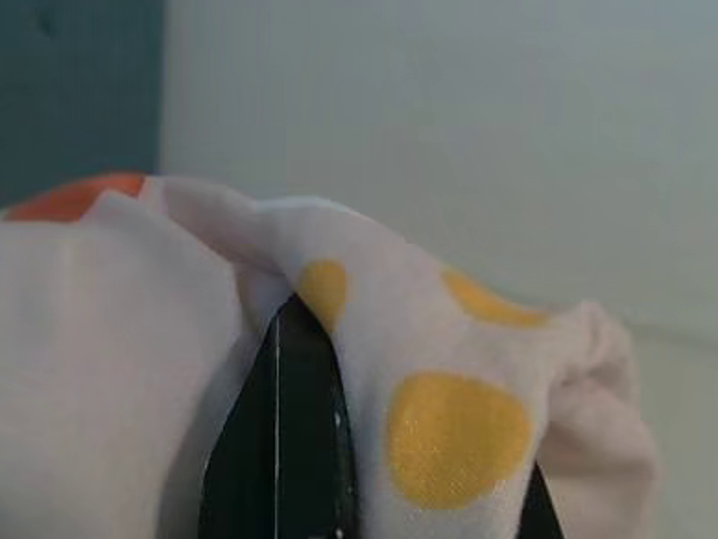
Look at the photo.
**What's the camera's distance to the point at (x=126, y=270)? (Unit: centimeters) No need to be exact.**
The depth is 11 centimeters.

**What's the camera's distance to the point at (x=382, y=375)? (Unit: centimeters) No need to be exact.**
The depth is 8 centimeters.

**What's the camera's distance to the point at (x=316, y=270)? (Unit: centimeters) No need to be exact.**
The depth is 10 centimeters.

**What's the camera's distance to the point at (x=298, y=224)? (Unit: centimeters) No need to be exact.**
The depth is 11 centimeters.

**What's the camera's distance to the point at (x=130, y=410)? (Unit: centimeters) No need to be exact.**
The depth is 9 centimeters.

